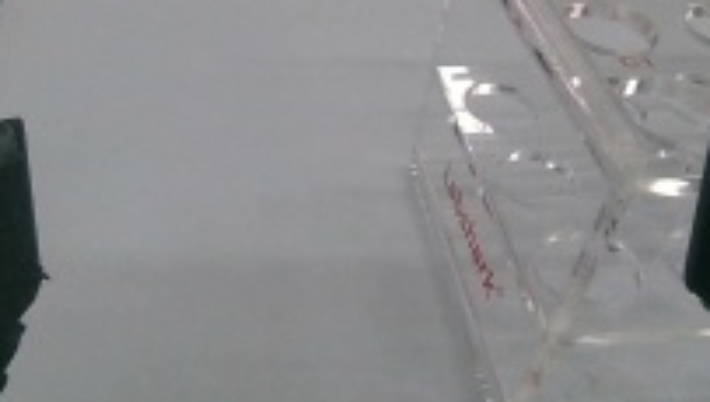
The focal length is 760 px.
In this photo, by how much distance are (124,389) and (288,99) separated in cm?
10.3

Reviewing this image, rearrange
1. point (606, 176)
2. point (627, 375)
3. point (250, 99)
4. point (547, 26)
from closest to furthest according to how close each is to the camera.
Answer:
point (606, 176), point (547, 26), point (627, 375), point (250, 99)

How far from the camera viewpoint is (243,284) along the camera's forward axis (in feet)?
0.58

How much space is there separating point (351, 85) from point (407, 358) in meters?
0.10

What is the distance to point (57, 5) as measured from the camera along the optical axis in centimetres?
24.7

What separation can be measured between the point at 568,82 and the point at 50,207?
0.13 meters

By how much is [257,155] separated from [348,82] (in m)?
0.04

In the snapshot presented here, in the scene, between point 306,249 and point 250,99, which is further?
point 250,99

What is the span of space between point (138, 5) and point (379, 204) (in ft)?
0.39

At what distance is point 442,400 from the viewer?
162 millimetres

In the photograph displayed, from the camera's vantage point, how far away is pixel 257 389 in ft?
0.52

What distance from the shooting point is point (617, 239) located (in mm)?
131

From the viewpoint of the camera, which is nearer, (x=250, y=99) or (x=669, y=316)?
(x=669, y=316)

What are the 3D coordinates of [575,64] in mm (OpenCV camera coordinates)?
(35, -22, 124)

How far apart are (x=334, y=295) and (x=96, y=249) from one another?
0.06 metres

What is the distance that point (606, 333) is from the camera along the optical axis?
0.479 ft

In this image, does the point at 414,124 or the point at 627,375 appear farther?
the point at 414,124

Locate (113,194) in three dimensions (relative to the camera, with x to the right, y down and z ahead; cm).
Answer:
(-6.2, -0.2, 19.0)

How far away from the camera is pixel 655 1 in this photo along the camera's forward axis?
0.15 meters

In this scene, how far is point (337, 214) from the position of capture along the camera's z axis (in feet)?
0.64

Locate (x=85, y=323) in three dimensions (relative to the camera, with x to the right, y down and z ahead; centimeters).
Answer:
(-5.9, 2.7, 16.3)

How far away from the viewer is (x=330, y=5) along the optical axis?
26.5 cm

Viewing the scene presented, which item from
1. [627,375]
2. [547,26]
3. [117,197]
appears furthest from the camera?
[117,197]
